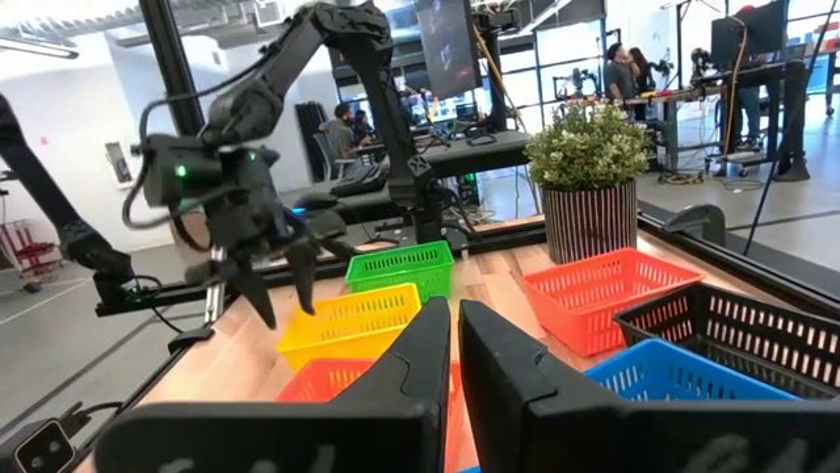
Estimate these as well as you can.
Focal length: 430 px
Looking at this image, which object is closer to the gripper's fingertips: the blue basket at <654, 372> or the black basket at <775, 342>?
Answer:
The blue basket.
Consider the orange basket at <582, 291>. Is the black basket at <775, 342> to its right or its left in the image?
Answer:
Right.
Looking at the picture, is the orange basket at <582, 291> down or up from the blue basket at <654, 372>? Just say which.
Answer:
Up.
